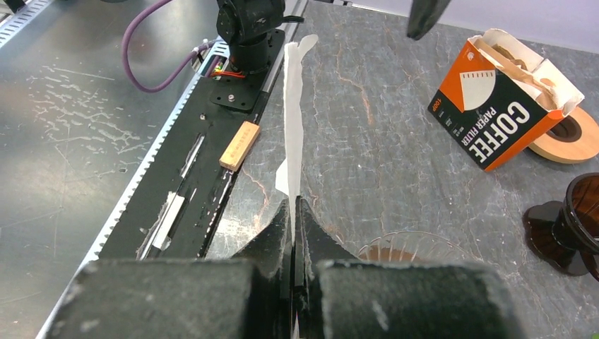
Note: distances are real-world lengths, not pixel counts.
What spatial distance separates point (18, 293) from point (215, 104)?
331 millimetres

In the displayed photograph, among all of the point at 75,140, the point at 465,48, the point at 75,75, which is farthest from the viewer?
the point at 75,75

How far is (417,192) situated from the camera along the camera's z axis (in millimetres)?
419

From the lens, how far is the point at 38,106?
45.9cm

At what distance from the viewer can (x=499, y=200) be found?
0.42 meters

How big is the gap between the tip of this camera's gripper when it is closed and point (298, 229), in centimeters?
4.7

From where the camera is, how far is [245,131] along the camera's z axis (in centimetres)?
43.7

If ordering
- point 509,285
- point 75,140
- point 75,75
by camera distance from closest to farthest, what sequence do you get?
point 509,285
point 75,140
point 75,75

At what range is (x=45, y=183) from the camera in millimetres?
399

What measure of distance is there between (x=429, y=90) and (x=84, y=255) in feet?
1.81

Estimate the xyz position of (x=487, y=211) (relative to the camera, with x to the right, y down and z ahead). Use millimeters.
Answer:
(256, 55, 409)

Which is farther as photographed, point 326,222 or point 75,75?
point 75,75

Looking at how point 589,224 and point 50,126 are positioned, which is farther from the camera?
point 50,126

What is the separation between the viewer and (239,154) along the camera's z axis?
0.42m

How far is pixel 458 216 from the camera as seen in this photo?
40.4 centimetres

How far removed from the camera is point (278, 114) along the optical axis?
1.569 ft

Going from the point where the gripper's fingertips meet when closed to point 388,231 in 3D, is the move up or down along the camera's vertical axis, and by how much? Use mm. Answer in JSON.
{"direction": "down", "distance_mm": 61}

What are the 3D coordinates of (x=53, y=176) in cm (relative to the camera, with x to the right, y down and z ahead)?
(-32.7, 0.8, 40.4)

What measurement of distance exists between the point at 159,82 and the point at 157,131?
0.10 metres

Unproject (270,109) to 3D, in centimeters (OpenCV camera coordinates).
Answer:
(-4.3, -9.6, 48.0)

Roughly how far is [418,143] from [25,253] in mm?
530

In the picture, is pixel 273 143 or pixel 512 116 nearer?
pixel 512 116

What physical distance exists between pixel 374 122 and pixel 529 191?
0.781 feet

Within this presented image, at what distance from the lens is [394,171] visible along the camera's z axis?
43.3cm

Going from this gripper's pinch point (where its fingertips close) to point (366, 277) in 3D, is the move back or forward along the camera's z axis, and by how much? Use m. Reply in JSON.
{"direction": "back", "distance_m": 0.117}

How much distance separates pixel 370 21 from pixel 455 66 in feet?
0.82

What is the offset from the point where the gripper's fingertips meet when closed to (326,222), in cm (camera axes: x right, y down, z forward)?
(3.8, 5.0, 24.3)
